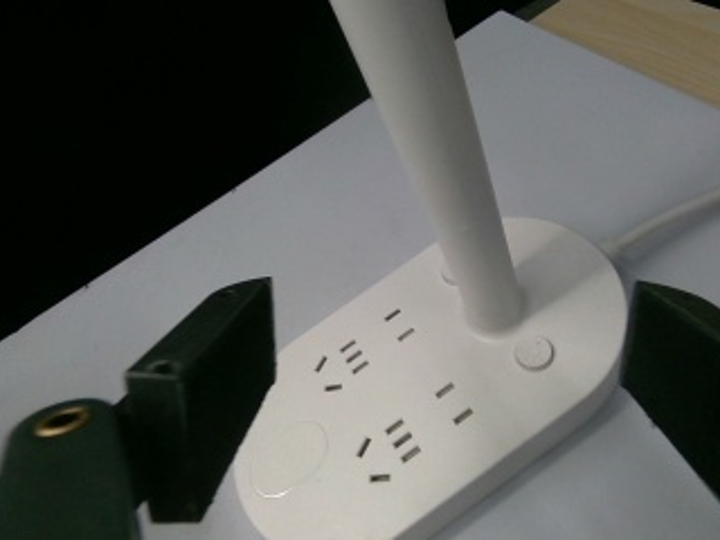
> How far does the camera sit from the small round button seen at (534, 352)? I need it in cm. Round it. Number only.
18
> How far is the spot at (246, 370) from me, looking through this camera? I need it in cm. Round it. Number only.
9
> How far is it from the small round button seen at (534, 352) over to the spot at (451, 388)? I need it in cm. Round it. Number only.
4
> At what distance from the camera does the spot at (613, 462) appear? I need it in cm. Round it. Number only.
18
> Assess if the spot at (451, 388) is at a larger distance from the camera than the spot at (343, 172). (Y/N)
N
